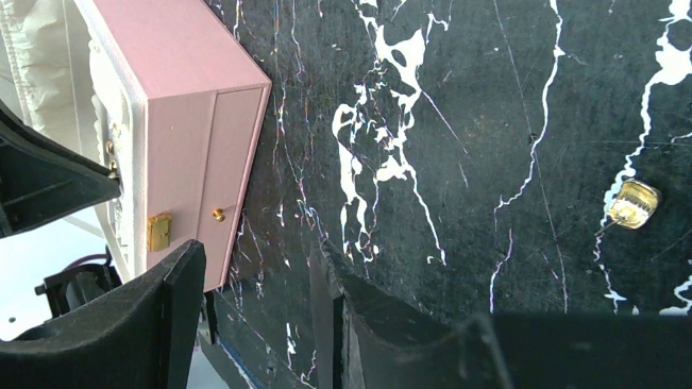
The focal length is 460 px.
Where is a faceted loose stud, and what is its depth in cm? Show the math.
Location: (631, 203)
Edges: (621, 225), (646, 185)
Span in pixels = √((646 - 621)² + (225 - 185)²) = 47 px
Actual span ≈ 1.3 cm
Distance from the camera = focal length × actual span / span in pixels = 460 × 1.3 / 47 = 12.7 cm
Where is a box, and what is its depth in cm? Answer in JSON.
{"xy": [188, 63], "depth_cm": 27.3}
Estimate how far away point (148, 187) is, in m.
0.289
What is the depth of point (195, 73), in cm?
26.7
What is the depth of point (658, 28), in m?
0.116
